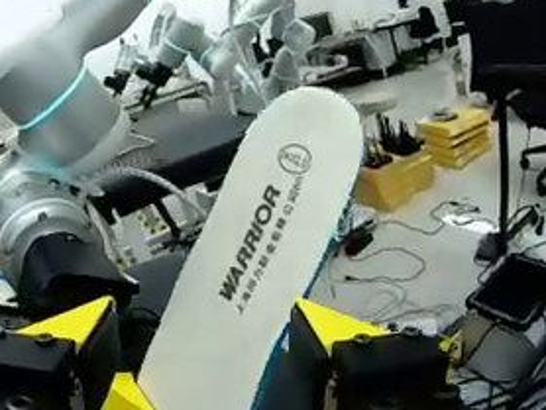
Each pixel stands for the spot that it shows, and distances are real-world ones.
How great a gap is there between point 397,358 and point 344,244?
1.984 meters

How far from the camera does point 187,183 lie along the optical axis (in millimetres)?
1303

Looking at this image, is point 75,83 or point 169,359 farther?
point 75,83

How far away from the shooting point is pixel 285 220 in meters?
0.158

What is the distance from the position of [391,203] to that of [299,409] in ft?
6.666

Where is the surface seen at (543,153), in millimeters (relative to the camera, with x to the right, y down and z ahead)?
(1774, -262, 2275)

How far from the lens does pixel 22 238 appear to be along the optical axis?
291 mm

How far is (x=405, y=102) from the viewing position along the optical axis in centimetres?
404.2

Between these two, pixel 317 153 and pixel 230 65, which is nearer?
pixel 317 153

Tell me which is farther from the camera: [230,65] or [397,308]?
[397,308]

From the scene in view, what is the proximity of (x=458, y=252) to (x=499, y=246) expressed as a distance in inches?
7.88

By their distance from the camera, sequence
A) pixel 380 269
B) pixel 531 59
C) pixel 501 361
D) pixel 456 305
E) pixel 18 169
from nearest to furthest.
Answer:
pixel 18 169 → pixel 501 361 → pixel 531 59 → pixel 456 305 → pixel 380 269

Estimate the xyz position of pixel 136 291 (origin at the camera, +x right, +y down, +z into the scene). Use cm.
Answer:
(-9.8, 6.5, 28.8)

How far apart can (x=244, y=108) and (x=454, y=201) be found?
1.263 m

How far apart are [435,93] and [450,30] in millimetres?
2366

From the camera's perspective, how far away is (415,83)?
15.640 feet

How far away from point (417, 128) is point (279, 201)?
2.751m

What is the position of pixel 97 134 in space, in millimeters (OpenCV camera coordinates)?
(-182, -72, 401)

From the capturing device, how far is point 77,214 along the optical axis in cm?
32.4

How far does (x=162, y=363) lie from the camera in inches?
7.45

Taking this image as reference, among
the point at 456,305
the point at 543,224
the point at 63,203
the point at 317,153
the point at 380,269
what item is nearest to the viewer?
the point at 317,153

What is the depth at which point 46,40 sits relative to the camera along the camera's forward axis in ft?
1.172

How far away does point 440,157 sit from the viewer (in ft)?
8.496
